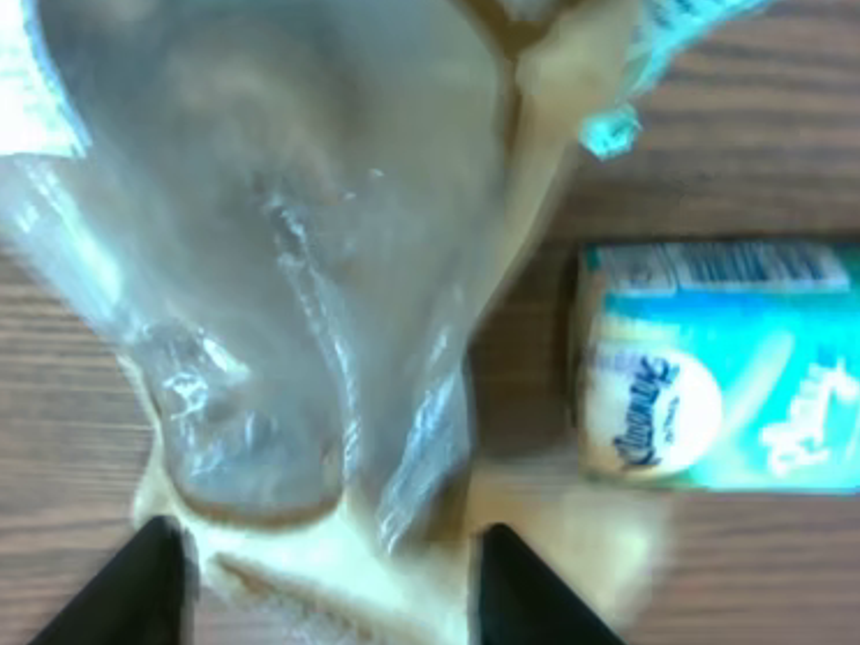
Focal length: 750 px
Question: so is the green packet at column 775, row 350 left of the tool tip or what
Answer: no

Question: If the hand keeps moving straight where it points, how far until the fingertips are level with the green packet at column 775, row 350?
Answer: 5 cm.

